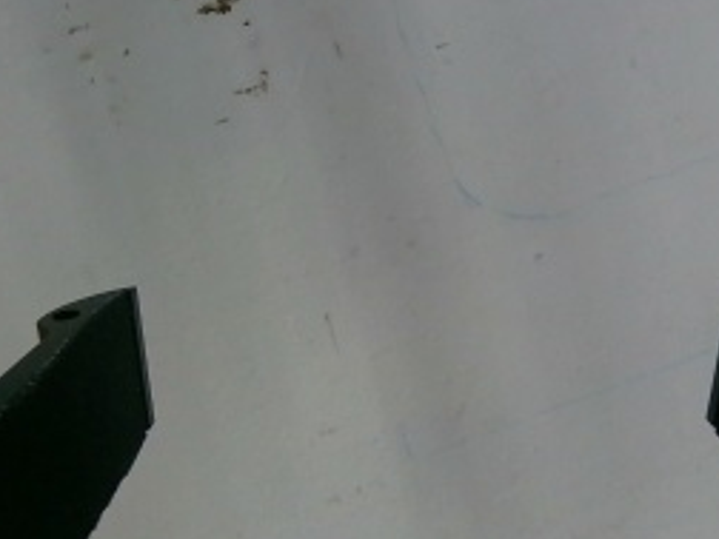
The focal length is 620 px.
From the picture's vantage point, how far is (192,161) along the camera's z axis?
0.774 ft

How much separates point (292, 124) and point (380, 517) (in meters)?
0.16

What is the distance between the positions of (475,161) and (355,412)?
0.352 ft

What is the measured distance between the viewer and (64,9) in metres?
0.23

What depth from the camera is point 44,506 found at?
0.07 meters

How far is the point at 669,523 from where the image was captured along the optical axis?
244 millimetres

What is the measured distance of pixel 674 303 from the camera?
24.2 cm

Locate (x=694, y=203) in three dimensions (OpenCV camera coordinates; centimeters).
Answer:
(13.1, -2.6, 24.0)

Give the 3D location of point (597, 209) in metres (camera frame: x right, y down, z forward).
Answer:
(0.092, -0.023, 0.240)

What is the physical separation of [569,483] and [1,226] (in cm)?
24.1

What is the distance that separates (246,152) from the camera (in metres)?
0.24

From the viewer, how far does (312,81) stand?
0.24 meters

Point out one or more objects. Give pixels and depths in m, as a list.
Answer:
- bare sheet (429, 389): 0.241 m

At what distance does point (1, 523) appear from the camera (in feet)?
0.20

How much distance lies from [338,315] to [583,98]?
4.96 inches
